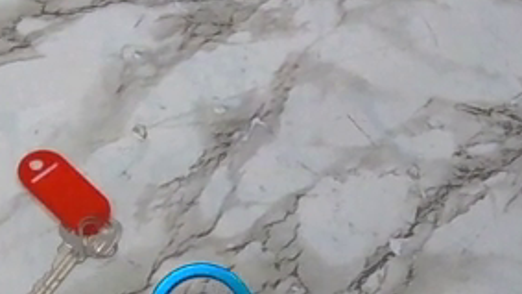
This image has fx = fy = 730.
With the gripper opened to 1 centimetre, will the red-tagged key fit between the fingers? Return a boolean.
False

